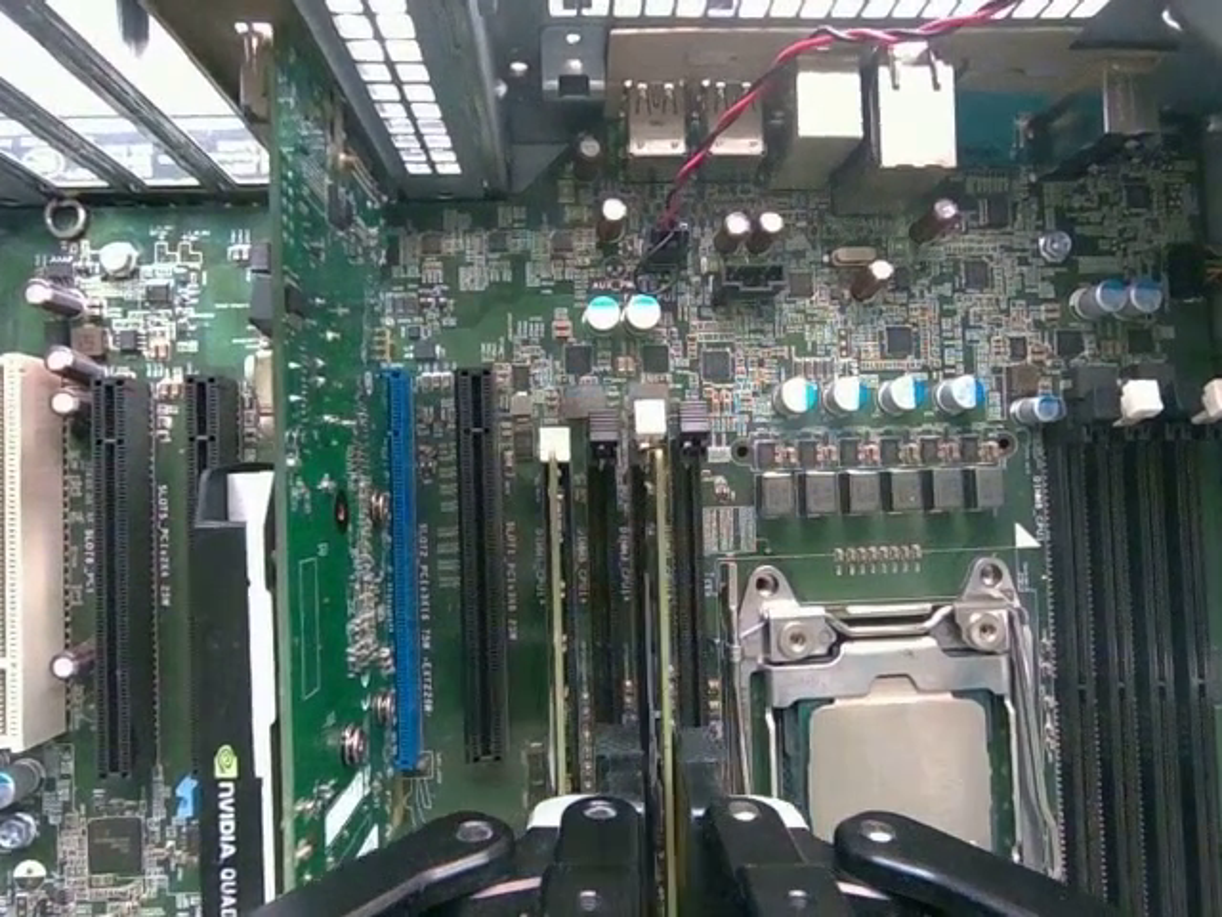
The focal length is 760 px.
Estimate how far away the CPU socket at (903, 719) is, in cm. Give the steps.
Real size ≈ 7.4 cm
Edges: (735, 726), (1037, 715)
Size in pixels = √((1037 - 735)² + (726 - 715)²) = 302 px
Distance from the camera = focal length · real size / size in pixels = 760 · 7.4 / 302 = 18.6 cm
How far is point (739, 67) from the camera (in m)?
0.164
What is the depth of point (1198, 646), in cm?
18.7
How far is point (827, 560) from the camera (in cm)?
18.4
